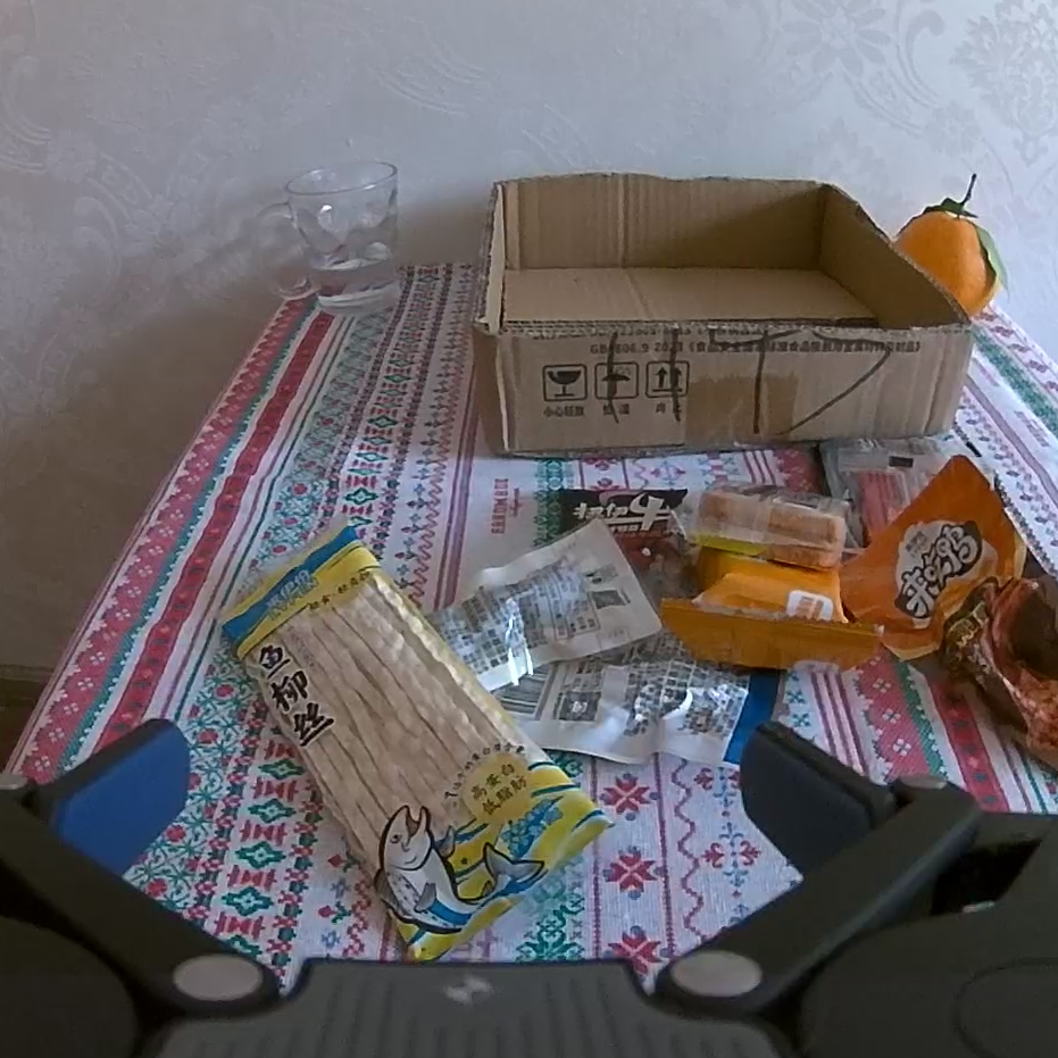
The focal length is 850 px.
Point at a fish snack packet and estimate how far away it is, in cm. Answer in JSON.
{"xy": [448, 804], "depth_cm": 24.4}
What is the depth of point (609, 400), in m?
0.40
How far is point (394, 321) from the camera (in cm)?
57.3
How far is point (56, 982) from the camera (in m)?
0.06
